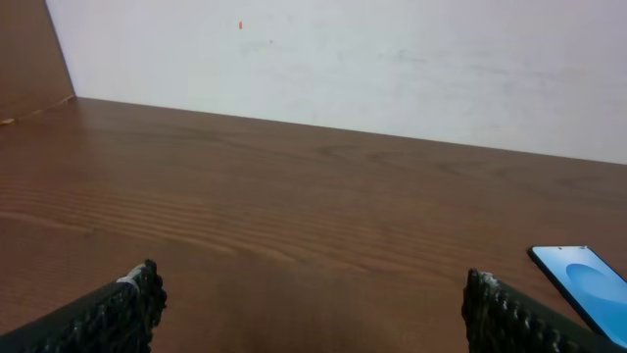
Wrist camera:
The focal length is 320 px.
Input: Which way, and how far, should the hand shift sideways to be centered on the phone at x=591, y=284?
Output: right: 0.278m
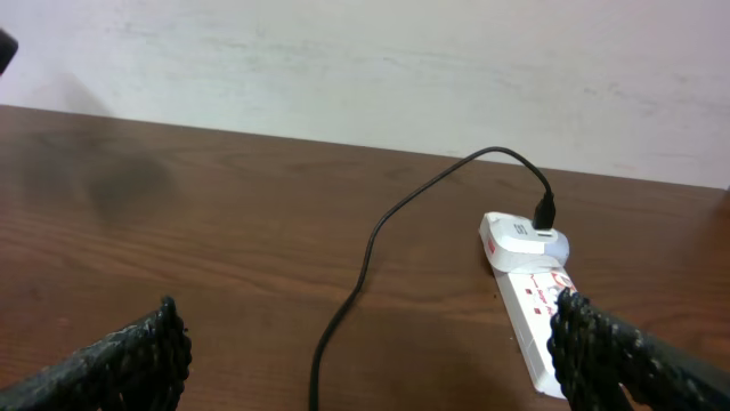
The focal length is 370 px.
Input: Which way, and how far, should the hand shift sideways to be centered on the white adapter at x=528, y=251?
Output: right: 0.146m
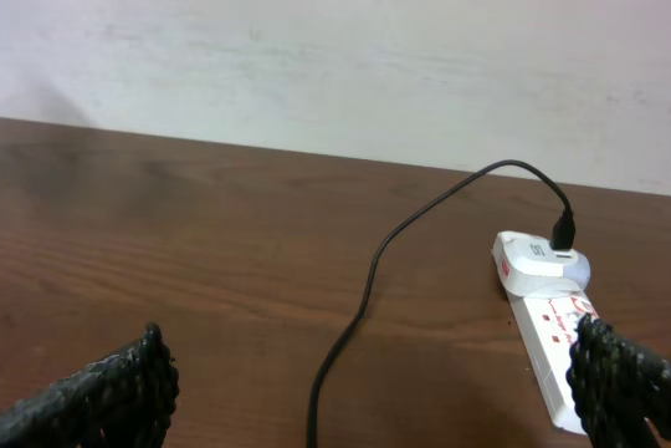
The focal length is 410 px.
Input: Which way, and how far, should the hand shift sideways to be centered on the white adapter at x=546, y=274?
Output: right: 0.146m
